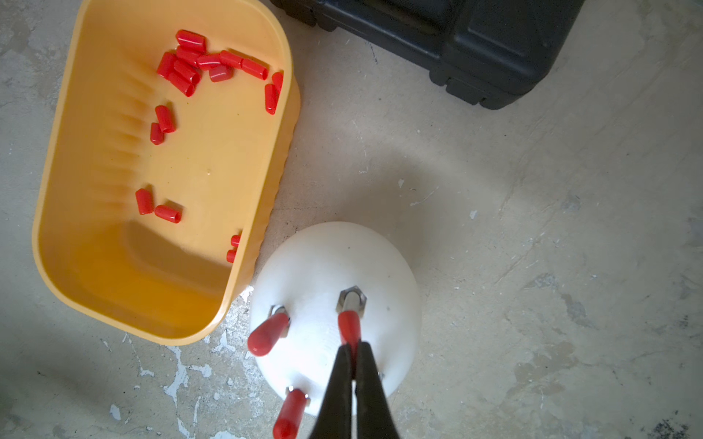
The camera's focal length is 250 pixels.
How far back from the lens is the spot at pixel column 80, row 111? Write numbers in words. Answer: nineteen centimetres
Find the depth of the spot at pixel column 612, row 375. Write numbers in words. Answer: twenty-three centimetres
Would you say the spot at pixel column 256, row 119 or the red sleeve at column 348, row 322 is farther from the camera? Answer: the spot at pixel column 256, row 119
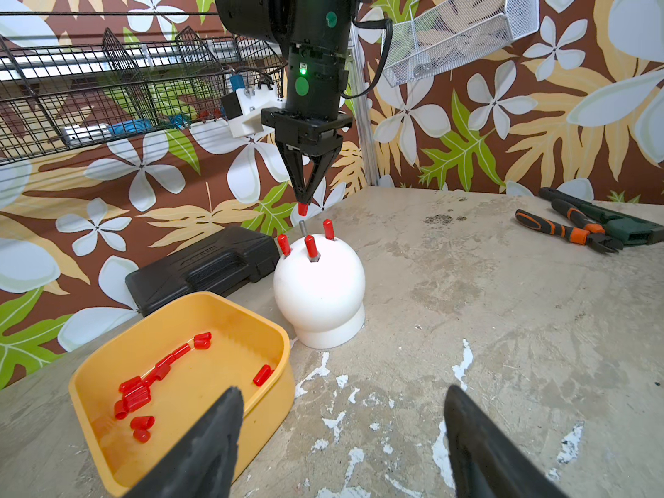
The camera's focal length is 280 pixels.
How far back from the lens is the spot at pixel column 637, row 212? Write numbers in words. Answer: forty-three centimetres
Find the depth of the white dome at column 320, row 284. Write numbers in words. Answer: thirty-one centimetres
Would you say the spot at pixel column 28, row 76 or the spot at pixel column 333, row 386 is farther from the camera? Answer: the spot at pixel column 28, row 76
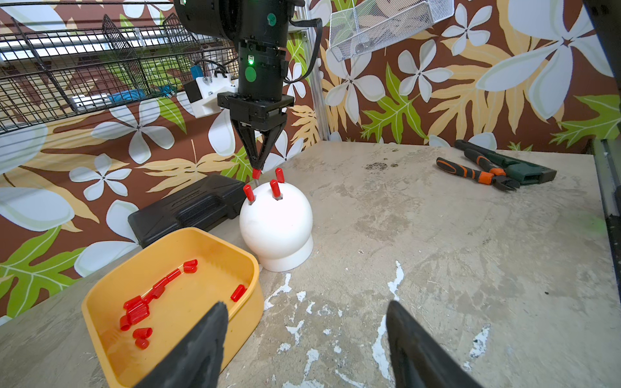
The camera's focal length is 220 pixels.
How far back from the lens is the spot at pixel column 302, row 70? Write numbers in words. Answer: eighty-two centimetres
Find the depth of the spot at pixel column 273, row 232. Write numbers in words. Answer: thirty centimetres
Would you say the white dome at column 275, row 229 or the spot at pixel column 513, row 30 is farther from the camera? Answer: the spot at pixel column 513, row 30
